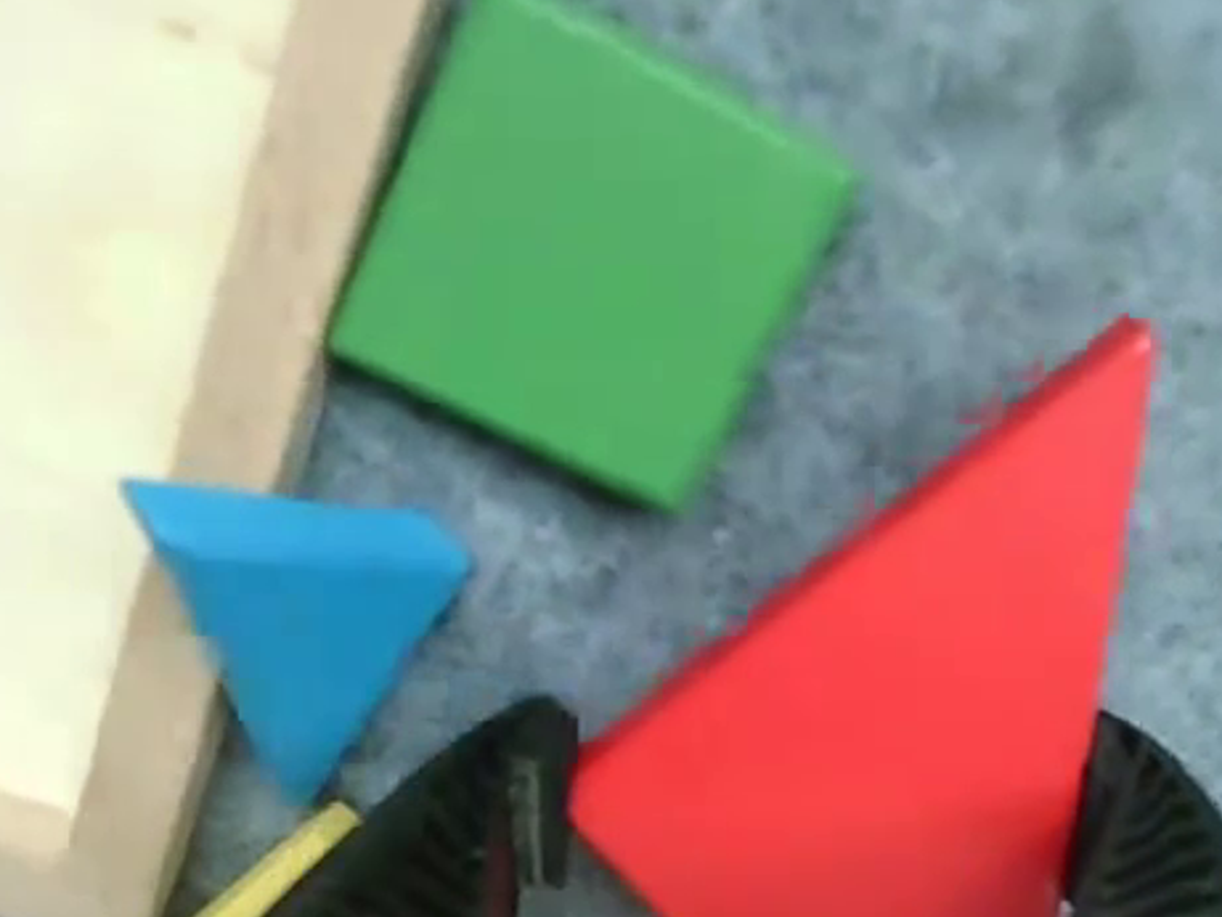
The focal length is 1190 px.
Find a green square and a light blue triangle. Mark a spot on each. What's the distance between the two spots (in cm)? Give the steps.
Green square: pixel (603, 231), depth ≈ 10.2 cm
Light blue triangle: pixel (314, 600), depth ≈ 10.9 cm
Difference across the image ≈ 4.2 cm
Depth difference = 10.9 - 10.2 = 0.7 cm
Distance = √(difference across the image² + depth difference²) = √(4.2² + 0.7²) = 4.3 cm
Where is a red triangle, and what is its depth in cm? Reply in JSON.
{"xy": [838, 801], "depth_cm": 11.1}
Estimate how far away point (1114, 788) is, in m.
0.107
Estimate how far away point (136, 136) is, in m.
0.103
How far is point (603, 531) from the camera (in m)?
0.120
